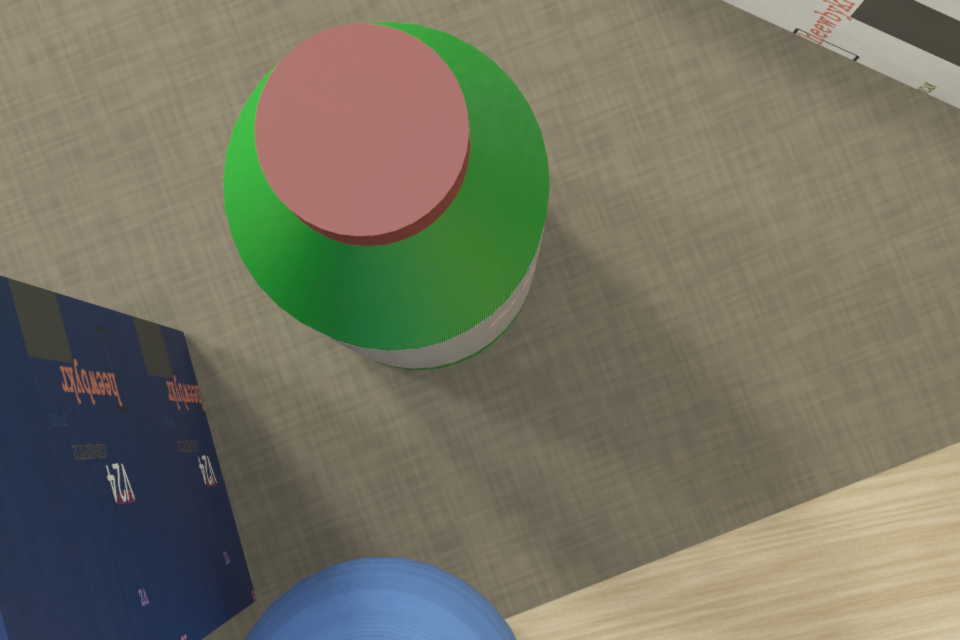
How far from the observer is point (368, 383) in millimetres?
406

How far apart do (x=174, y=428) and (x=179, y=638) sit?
63mm

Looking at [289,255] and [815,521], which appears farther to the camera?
[815,521]

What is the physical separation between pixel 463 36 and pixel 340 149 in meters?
0.180

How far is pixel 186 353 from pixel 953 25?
18.8 cm

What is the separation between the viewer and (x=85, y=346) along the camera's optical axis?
30.0 centimetres

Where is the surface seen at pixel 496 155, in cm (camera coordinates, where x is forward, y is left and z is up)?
(26.9, -0.3, 2.6)

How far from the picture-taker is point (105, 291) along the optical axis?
408mm

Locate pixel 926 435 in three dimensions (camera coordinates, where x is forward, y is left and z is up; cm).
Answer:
(40.4, -10.6, -2.7)

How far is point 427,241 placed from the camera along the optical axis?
0.854ft

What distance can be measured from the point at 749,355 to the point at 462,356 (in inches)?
2.85

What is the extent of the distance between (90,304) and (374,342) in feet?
0.200

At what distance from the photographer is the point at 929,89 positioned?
404mm

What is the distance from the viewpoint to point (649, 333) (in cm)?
40.6

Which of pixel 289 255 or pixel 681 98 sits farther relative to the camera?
pixel 681 98

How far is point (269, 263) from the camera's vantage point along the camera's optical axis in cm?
27.9

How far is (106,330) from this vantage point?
321mm

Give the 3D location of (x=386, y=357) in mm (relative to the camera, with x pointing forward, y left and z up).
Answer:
(337, 19, -7)

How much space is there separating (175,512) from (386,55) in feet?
0.436

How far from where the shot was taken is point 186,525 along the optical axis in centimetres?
34.4

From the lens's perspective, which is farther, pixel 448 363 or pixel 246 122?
pixel 448 363
